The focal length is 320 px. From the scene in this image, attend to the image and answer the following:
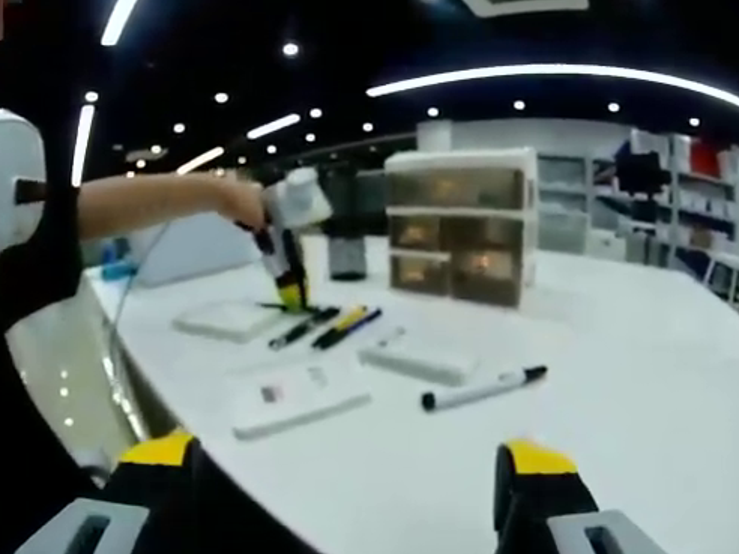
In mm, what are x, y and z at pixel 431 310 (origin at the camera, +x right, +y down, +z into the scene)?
(92, 48, 462)

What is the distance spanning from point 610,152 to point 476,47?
2.823m

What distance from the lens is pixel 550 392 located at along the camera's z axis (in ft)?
0.760

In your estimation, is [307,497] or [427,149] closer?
[307,497]

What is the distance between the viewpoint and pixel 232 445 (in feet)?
0.607

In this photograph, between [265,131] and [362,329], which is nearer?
[362,329]

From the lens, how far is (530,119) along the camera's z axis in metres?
4.399

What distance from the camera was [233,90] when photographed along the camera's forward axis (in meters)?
3.693

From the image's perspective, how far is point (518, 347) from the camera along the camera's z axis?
32.2 centimetres

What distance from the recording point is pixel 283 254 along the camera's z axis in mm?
422

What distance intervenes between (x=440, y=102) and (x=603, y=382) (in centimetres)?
571.9

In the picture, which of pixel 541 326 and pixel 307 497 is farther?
pixel 541 326

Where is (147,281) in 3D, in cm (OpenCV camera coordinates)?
(-57.3, 0.4, 68.3)

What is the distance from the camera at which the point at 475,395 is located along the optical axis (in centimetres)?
23.6

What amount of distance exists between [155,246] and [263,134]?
5.485 m

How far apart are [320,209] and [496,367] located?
0.951 ft

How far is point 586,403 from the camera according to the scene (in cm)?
20.8
